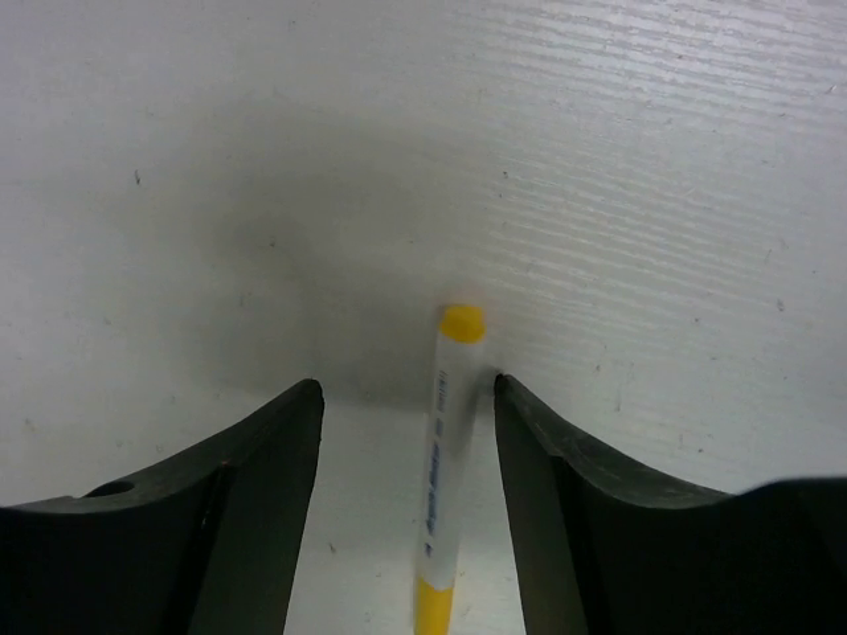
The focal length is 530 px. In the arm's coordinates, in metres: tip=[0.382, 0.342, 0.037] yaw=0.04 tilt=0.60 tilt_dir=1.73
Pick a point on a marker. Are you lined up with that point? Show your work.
Marker: at (451, 410)
Going straight down, the gripper lands at: (408, 385)
Gap right in the picture ≈ 0.012 m
Gap up in the picture ≈ -0.007 m
Picture right, in the arm's axes = (cos(yaw), sin(yaw)) = (cos(0.04), sin(0.04)) = (0.999, 0.040)
Picture up, in the arm's axes = (-sin(yaw), cos(yaw)) = (-0.040, 0.999)
Move = gap right · picture right + gap up · picture up = 0.012 · (0.999, 0.040) + (-0.007) · (-0.040, 0.999) = (0.012, -0.007) m
Target = tip + move = (0.382, 0.342) + (0.012, -0.007) = (0.394, 0.335) m
Distance to move = √(0.012² + (-0.007)²) = 0.014 m
Lined up (within 0.02 m)? 0.014 < 0.02, so yes
